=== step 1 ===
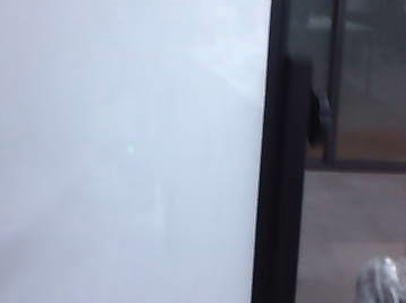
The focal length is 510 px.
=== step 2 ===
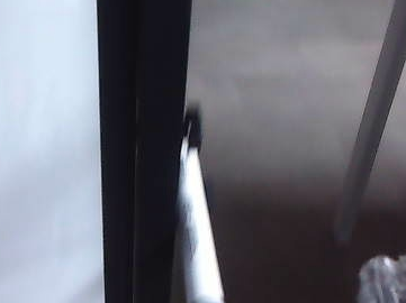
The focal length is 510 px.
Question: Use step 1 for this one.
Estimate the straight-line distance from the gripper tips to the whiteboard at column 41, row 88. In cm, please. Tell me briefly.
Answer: Around 34.9 cm, I'd say.

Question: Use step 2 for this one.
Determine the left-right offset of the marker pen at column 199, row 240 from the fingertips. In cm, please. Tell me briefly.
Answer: Best guess: 0.4 cm to the right.

